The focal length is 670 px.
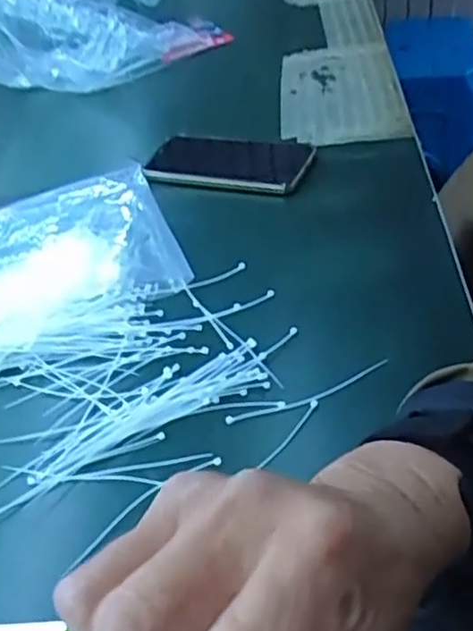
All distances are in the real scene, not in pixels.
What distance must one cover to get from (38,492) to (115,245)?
23.7cm

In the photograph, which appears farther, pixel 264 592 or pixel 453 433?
pixel 453 433

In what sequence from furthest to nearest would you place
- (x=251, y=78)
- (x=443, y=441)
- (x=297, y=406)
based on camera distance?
(x=251, y=78)
(x=297, y=406)
(x=443, y=441)

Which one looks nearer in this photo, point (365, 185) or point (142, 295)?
point (142, 295)

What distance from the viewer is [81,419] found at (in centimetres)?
46.2

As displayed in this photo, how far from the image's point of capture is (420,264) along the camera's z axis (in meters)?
0.557

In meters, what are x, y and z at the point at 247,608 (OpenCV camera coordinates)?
(0.003, 0.074, 0.162)

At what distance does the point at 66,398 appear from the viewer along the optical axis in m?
0.482

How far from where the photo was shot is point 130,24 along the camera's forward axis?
897 millimetres

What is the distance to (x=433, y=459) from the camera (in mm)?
269

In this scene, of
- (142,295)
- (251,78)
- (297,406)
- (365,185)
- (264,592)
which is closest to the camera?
(264,592)

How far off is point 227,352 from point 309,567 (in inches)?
12.65

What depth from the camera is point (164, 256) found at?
0.575 m

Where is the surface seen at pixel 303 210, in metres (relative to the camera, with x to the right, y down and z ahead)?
(0.061, -0.092, 0.619)

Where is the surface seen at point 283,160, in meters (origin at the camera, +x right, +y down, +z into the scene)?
(0.046, -0.146, 0.668)

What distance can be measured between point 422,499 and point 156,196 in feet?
1.549

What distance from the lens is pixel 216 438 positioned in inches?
17.00

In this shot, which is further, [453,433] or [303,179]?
[303,179]

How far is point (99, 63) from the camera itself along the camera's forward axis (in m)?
0.876

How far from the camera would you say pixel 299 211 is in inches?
24.34

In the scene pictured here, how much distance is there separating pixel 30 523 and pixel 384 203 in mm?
392

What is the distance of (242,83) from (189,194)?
0.322 meters

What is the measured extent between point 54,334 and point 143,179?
21.9cm
